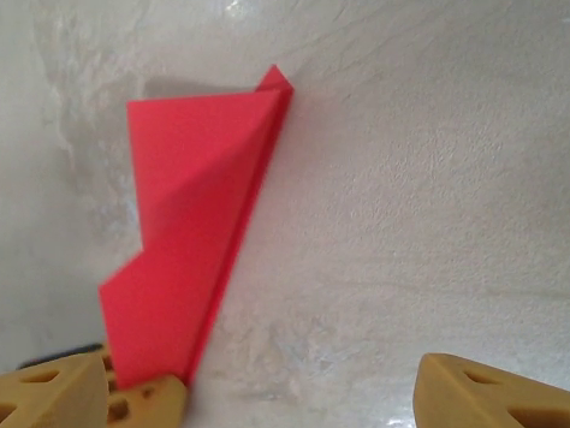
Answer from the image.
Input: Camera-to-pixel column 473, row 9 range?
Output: Close to 0.129 meters.
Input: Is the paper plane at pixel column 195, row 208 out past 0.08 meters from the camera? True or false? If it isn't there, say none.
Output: true
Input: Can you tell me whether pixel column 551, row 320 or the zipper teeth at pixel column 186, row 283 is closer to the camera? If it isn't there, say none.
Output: none
